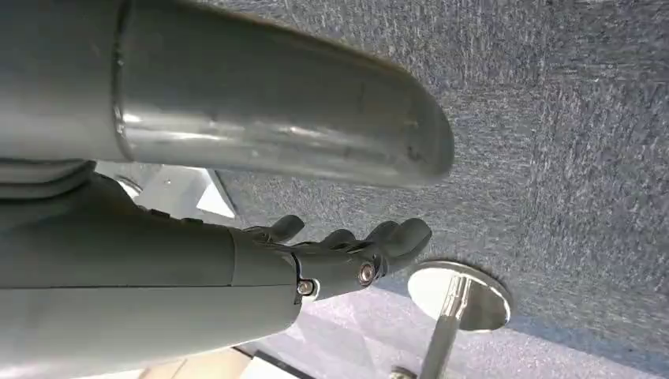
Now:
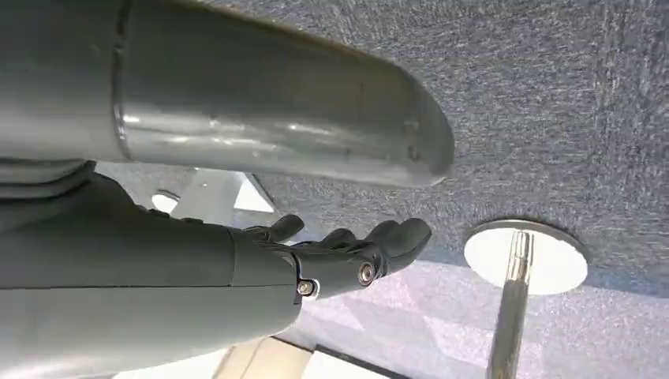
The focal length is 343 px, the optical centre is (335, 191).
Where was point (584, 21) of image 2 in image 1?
[528, 111]
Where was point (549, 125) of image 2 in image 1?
[492, 187]
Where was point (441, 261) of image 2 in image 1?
[386, 289]
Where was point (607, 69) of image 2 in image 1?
[542, 153]
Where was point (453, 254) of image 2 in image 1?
[397, 284]
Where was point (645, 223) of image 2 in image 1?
[560, 282]
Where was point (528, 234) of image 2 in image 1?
[465, 277]
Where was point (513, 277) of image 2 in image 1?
[447, 313]
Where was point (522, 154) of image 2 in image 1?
[468, 208]
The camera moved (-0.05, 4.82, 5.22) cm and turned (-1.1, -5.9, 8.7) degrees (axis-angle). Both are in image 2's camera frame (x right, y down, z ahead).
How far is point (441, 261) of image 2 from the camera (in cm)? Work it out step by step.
Same point in image 1: (386, 289)
Lens distortion: small
Without the rotation = (386, 289) rotated by (1.1, 5.9, -8.7) degrees = (436, 272)
Disparity in y = 272 - 261 = 11 px
Pixels from centre = 272 - 191 = 81 px
Depth = (focal length * move down - pixels from centre * move ahead) / disparity = (343 * 4.82 - 81 * 5.22) / 11 = (1653.26 - 422.82) / 11 = 1230.44 / 11 = 111.9 cm
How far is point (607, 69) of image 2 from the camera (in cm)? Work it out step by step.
Same point in image 1: (542, 153)
Lens distortion: small
Without the rotation = (542, 153) rotated by (1.1, 5.9, -8.7) degrees = (585, 107)
Disparity in y = 107 - 69 = 38 px
Pixels from centre = 107 - 191 = -84 px
Depth = (focal length * move down - pixels from centre * move ahead) / disparity = (343 * 4.82 - (-84) * 5.22) / 38 = (1653.26 - (-438.48)) / 38 = 2091.74 / 38 = 55.0 cm
